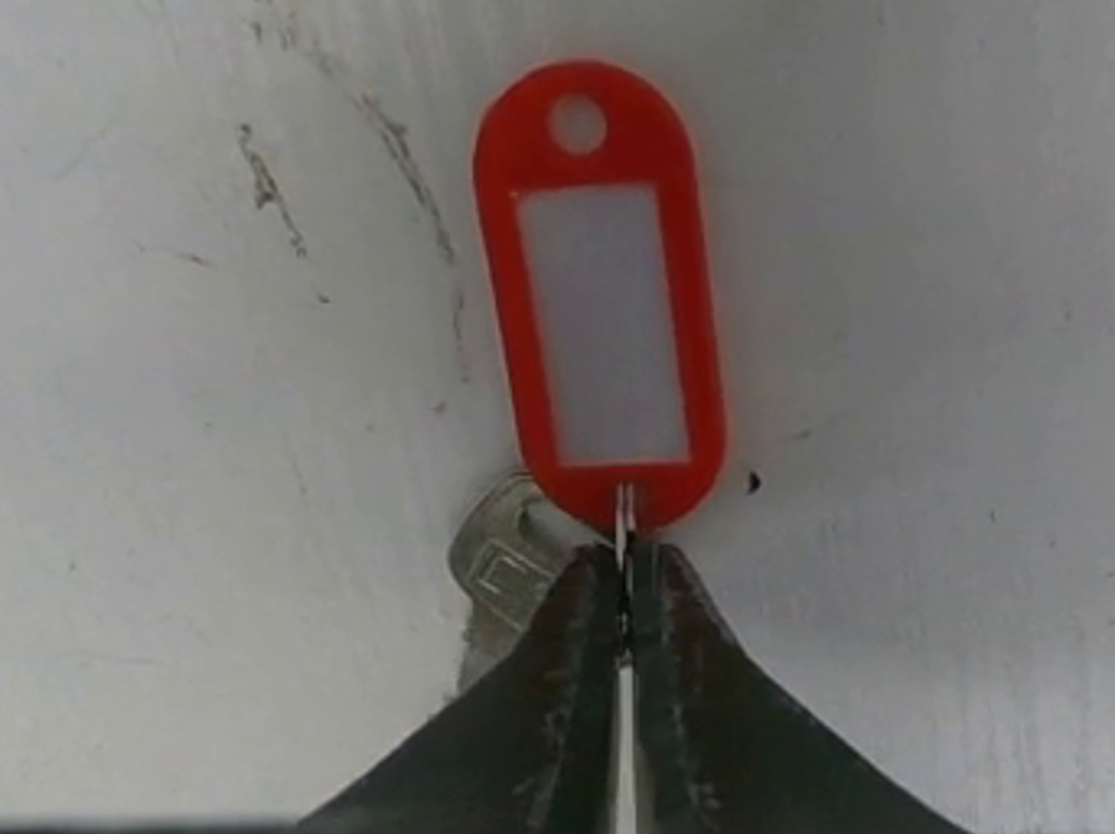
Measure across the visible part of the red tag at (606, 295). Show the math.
Actual size: about 2.2 cm
Edge pixels: (497, 312), (710, 279)
Size in the image = sqrt((710 - 497)^2 + (312 - 279)^2) = 216 px
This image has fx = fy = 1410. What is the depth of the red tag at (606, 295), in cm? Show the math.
Depth = focal length * actual size / size in the image = 1410 * 2.2 / 216 = 14.4 cm
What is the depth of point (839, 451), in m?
0.143
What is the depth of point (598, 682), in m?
0.105
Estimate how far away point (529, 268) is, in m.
0.143
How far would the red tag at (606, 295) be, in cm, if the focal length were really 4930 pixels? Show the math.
Depth = focal length * actual size / size in the image = 4930 * 2.2 / 216 = 50.2 cm
